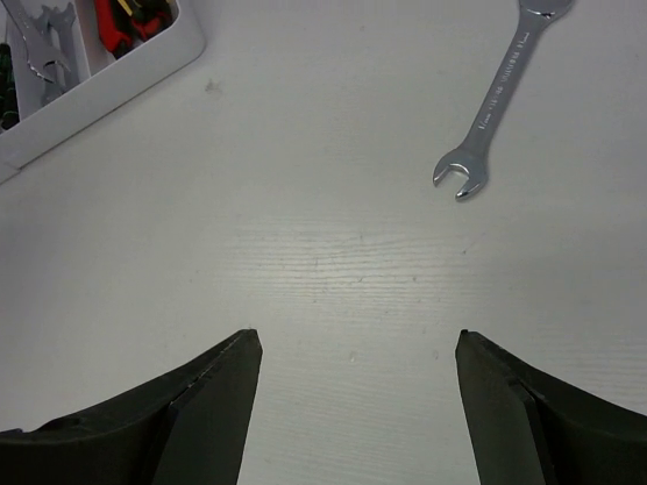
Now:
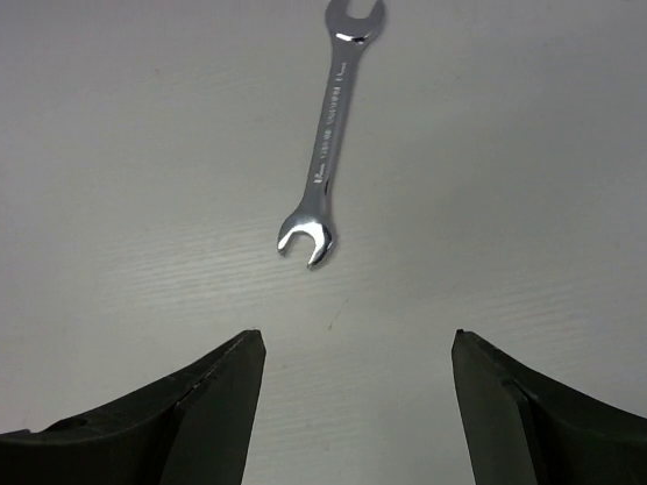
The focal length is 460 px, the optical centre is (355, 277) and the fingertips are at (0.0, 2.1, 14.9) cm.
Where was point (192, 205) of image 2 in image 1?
[366, 135]
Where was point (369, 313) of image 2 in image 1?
[503, 247]
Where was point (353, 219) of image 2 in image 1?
[506, 164]
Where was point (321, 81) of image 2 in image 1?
[504, 46]
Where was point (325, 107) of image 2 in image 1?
[503, 67]
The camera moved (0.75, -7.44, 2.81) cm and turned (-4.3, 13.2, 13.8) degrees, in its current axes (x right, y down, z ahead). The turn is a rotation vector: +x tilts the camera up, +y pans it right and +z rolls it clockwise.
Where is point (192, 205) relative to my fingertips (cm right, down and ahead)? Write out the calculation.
Same point in image 1: (366, 135)
Lens distortion: small
Without the rotation = (366, 135) rotated by (4.3, -13.2, -13.8) degrees = (217, 106)
Shift in y = 106 - 205 = -99 px
Pixels from centre = 106 - 277 = -171 px
Depth = (focal length * move down - pixels from centre * move ahead) / shift = (460 * (-7.44) - (-171) * 2.81) / (-99) = (-3422.4 - (-480.51)) / (-99) = -2941.89 / (-99) = 29.7 cm
Right of the camera = (x - centre x) * depth / focal length = (192 - 355) * 29.7 / 460 = -10.5 cm
Down from the camera = (y - centre y) * depth / focal length = (205 - 277) * 29.7 / 460 = -4.6 cm
Offset = (right, down, depth) - fingertips = (-10.5, -4.6, 29.7) - (0.0, 2.1, 14.9) = (-10.5, -6.7, 14.8) cm
Would the fingertips close on that exact spot? no
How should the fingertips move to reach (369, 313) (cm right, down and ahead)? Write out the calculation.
Same point in image 1: (503, 247)
Lens distortion: small
Without the rotation = (503, 247) rotated by (4.3, -13.2, -13.8) degrees = (379, 193)
Shift in y = 193 - 313 = -120 px
Pixels from centre = 193 - 277 = -84 px
Depth = (focal length * move down - pixels from centre * move ahead) / shift = (460 * (-7.44) - (-84) * 2.81) / (-120) = (-3422.4 - (-236.04)) / (-120) = -3186.36 / (-120) = 26.6 cm
Right of the camera = (x - centre x) * depth / focal length = (369 - 355) * 26.6 / 460 = 0.8 cm
Down from the camera = (y - centre y) * depth / focal length = (313 - 277) * 26.6 / 460 = 2.1 cm
Offset = (right, down, depth) - fingertips = (0.8, 2.1, 26.6) - (0.0, 2.1, 14.9) = (0.8, 0.0, 11.7) cm
Would the fingertips close on that exact spot? no
